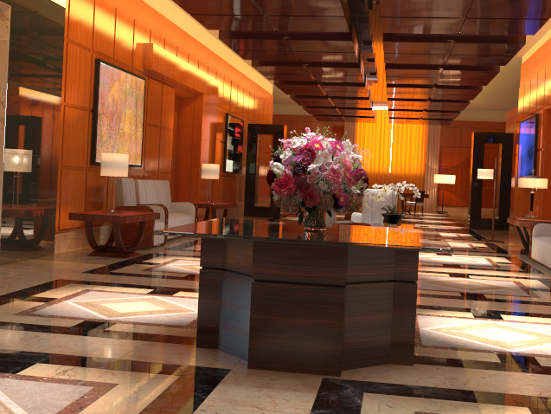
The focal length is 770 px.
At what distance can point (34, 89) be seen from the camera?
8614 millimetres

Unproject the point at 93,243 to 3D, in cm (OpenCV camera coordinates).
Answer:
(-222, 45, 936)

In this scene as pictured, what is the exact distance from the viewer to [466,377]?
4340mm

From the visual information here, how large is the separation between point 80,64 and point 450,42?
5.63m

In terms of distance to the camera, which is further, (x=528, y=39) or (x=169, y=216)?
(x=528, y=39)

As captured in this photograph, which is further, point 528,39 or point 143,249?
point 528,39

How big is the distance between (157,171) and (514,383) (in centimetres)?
997

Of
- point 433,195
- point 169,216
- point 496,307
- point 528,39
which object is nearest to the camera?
point 496,307

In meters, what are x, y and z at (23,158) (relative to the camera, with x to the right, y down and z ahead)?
(-2.79, -0.54, 8.47)

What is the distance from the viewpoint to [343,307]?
4195 mm

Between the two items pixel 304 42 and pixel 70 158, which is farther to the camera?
pixel 304 42

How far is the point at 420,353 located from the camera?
4876 mm

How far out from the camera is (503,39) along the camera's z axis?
11.7 m

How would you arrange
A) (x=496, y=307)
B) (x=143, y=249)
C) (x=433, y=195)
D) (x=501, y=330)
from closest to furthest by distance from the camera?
(x=501, y=330), (x=496, y=307), (x=143, y=249), (x=433, y=195)

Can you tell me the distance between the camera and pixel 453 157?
3105 centimetres

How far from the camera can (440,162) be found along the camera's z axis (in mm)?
31139

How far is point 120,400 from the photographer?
3583 mm

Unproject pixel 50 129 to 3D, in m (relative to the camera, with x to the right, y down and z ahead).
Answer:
(-2.68, -0.92, 9.08)

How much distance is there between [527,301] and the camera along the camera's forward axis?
736 centimetres

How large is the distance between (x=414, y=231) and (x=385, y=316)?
2.92 ft

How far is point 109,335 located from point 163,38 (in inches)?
366

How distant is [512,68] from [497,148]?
11422 mm

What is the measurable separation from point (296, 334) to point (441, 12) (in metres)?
6.68
